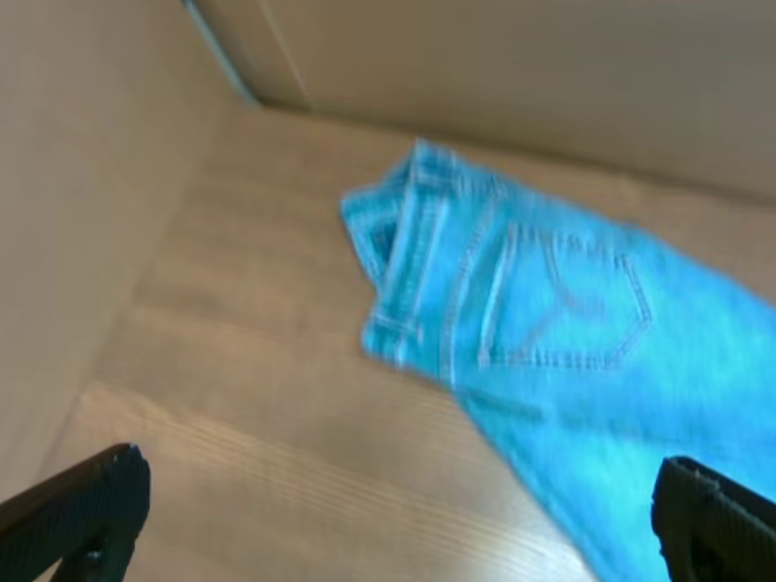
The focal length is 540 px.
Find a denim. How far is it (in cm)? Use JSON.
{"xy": [612, 359], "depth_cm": 48.4}
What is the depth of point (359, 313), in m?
0.552
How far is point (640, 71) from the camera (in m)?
0.435
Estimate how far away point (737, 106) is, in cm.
43.4
